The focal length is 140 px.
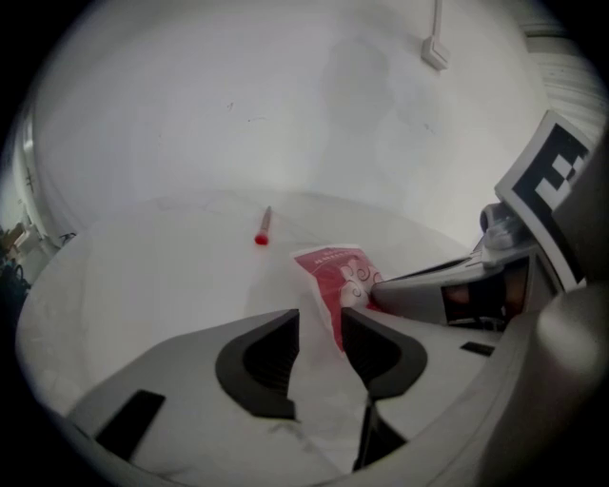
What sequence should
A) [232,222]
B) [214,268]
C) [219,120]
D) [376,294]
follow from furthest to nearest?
[219,120]
[232,222]
[214,268]
[376,294]

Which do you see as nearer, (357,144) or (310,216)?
(310,216)

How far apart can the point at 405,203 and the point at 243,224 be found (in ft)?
1.722

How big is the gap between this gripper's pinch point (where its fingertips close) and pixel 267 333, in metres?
0.052

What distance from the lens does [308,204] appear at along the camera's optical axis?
1.086 feet

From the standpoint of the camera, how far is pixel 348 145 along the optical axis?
0.346m

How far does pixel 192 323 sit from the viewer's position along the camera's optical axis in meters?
0.091

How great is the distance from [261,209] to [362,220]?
223 mm

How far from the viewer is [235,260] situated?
15.8 centimetres

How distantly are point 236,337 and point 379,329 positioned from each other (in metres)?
0.077

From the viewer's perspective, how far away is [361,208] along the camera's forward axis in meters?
0.390

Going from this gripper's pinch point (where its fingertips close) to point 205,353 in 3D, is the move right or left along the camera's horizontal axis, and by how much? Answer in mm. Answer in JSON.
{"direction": "left", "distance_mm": 55}

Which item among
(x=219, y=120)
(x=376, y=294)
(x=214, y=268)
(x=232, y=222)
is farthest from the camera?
(x=219, y=120)

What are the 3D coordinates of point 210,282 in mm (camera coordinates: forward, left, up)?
(126, 103, -43)

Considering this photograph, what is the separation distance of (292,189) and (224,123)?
10.18 inches

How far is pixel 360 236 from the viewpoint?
26.0 centimetres

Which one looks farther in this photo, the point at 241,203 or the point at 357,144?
the point at 357,144

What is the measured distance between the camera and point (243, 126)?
0.283 meters

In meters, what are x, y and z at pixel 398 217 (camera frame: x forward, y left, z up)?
(0.432, -0.290, 0.076)

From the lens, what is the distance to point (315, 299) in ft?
0.455

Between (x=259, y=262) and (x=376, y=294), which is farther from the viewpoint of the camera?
(x=259, y=262)

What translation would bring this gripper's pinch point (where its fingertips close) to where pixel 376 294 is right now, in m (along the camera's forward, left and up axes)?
(0.007, -0.050, 0.005)

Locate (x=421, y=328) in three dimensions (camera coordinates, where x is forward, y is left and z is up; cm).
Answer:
(6.2, -6.2, -5.0)

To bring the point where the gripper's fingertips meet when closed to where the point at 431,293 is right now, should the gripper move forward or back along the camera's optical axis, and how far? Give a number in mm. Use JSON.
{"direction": "back", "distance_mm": 47}

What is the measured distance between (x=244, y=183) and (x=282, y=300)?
351mm

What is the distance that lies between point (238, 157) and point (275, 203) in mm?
176

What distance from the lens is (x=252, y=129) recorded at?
0.294 meters
